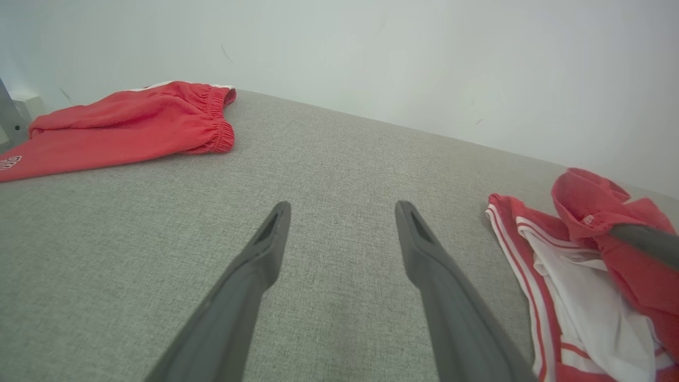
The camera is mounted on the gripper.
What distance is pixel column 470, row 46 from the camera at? 49.1 cm
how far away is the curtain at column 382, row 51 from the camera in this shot Can't see any curtain
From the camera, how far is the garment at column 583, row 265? 19.9 cm
